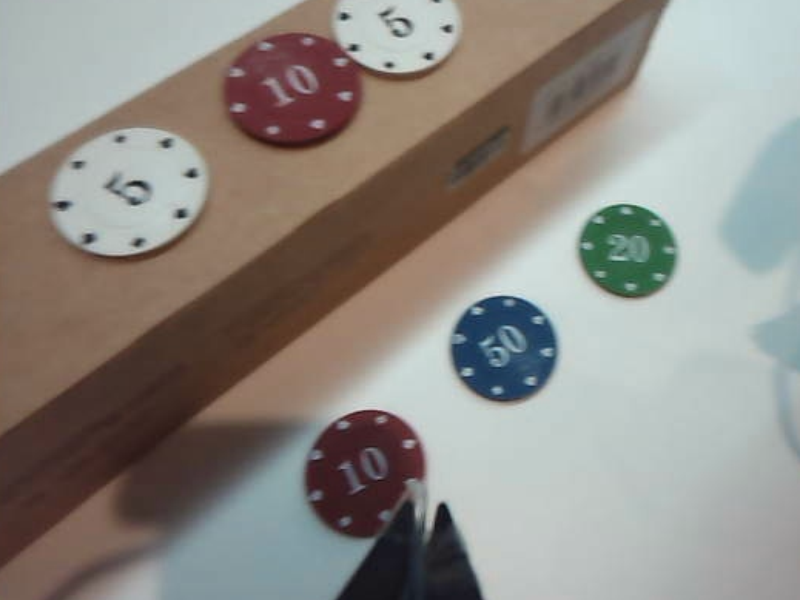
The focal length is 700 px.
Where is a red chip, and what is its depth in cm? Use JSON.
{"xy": [293, 87], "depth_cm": 20.2}
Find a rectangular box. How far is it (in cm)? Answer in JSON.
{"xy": [108, 350], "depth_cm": 17.0}
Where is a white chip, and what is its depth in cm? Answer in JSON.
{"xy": [128, 192], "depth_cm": 18.4}
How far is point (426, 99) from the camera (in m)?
0.208
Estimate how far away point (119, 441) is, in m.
0.203
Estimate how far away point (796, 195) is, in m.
0.286
